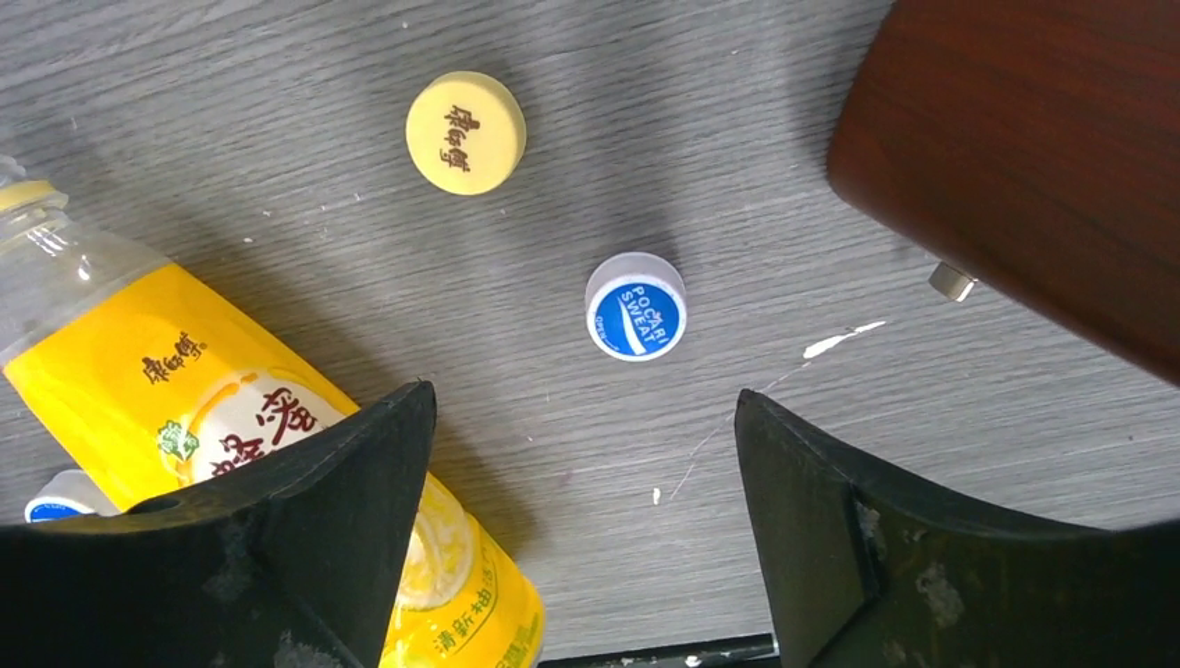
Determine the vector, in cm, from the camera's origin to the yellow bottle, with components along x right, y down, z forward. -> (-11.0, 1.4, 15.3)
